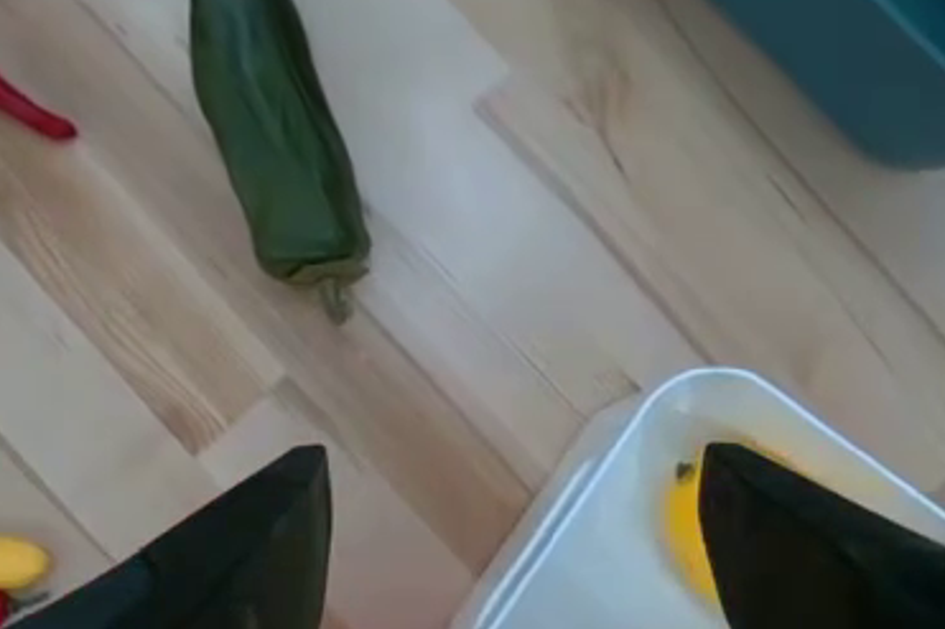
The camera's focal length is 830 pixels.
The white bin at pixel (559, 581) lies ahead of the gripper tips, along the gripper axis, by 14.2 centimeters.
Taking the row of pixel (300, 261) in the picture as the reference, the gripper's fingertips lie below it.
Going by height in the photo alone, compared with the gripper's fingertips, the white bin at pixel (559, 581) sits lower.
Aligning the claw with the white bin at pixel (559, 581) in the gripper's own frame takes 2.8 centimeters to the right and 11.9 centimeters down.
